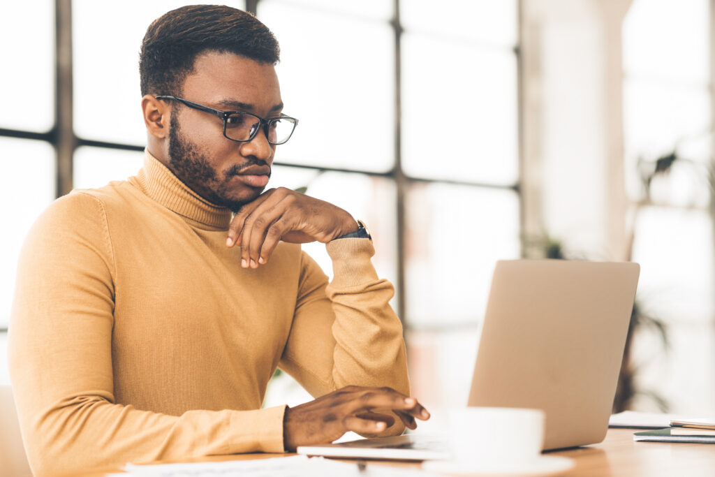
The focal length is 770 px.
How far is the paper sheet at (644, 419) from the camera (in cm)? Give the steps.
Endpoints: (612, 414), (679, 417)
Physical size: about 14.0 cm
Size in pixels = sqrt((679 - 612)^2 + (417 - 414)^2) = 67 px
Distance = focal length * physical size / size in pixels = 770 * 14.0 / 67 = 160.9 cm
